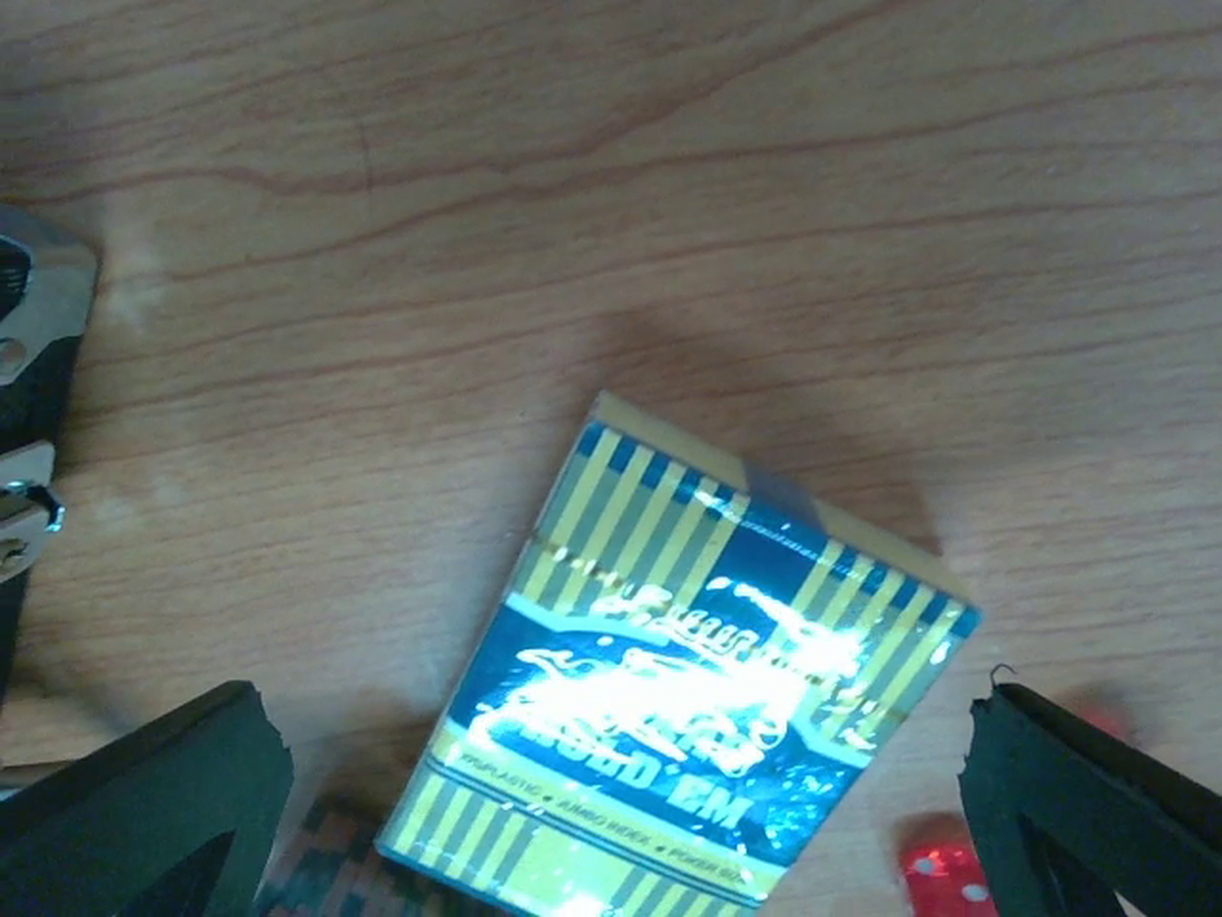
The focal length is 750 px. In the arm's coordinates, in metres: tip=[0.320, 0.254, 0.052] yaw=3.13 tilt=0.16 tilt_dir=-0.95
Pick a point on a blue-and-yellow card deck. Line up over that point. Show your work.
Blue-and-yellow card deck: at (711, 644)
Going straight down, the gripper lands at: (632, 640)
Error right in the picture: about 0.012 m
Error up in the picture: about 0.000 m
Picture right, in the arm's axes = (cos(yaw), sin(yaw)) = (cos(3.13), sin(3.13)) = (-1.000, 0.012)
Picture up, in the arm's axes = (-sin(yaw), cos(yaw)) = (-0.012, -1.000)
Move = error right * picture right + error up * picture up = 0.012 * (-1.000, 0.012) + 0.000 * (-0.012, -1.000) = (-0.012, 0.000) m
Goal = tip + move = (0.320, 0.254) + (-0.012, 0.000) = (0.308, 0.254) m
Distance to move = sqrt((-0.012)^2 + 0.000^2) = 0.012 m
Lined up already (within 0.02 m)? 0.012 < 0.02, so yes
